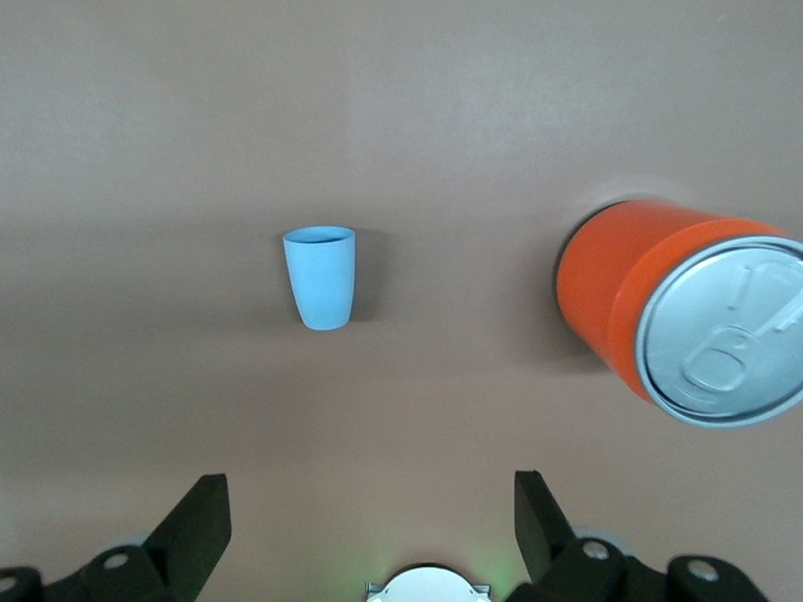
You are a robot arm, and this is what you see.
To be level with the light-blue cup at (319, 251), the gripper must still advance 36.1 centimetres.
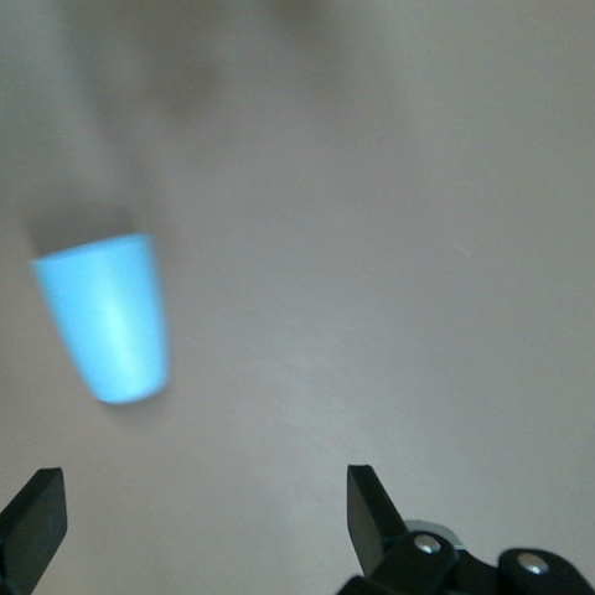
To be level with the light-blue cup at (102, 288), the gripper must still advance 15.2 centimetres.
